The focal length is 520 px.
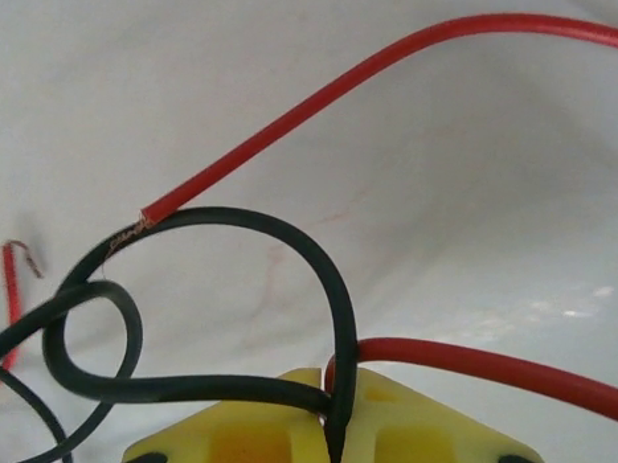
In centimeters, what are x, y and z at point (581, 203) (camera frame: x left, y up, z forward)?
(-5.5, 0.6, 10.3)

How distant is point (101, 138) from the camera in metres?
0.130

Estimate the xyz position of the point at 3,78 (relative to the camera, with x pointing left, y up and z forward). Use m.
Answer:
(0.078, 0.039, 0.132)

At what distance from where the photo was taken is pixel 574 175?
0.333 ft

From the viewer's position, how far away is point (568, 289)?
0.361 feet

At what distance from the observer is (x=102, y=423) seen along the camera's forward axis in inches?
6.64

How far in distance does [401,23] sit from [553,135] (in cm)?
3.7

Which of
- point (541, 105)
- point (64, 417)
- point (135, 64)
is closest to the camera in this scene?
point (541, 105)

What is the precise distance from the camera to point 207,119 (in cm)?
12.0

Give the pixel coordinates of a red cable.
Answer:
[540,378]

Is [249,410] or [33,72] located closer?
[249,410]

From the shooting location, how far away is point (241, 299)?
13.6 cm

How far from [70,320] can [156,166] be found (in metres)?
0.061

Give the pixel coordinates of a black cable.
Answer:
(302, 250)

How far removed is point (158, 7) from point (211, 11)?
0.042 feet

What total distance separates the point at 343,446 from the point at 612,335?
0.248 feet

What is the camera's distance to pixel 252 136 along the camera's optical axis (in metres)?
0.117

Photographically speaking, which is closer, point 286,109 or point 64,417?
point 286,109

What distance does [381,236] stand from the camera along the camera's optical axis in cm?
11.8
